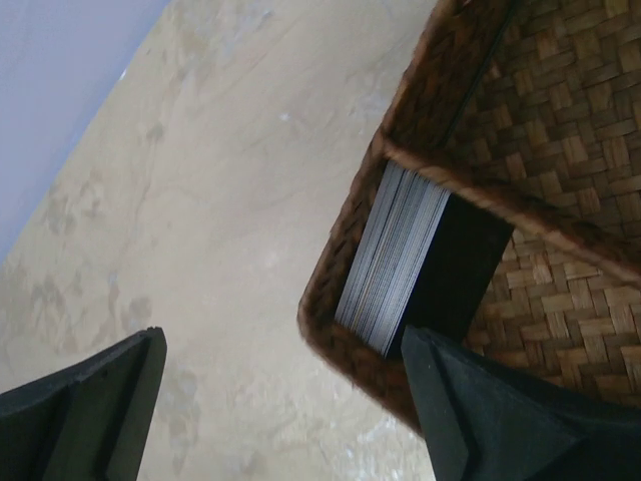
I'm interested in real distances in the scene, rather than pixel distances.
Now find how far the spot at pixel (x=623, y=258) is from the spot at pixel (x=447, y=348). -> I get 7.3 cm.
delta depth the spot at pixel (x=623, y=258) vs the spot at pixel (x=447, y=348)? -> I'd say 2.5 cm.
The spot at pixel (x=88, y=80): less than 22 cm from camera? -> No
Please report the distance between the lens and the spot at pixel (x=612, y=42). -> The depth is 19.0 cm.
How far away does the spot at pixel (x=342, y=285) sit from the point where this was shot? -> Maybe 21.4 cm.
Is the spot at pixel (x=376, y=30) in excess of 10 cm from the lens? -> Yes
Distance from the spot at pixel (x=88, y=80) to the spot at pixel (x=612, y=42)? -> That's roughly 37.6 cm.
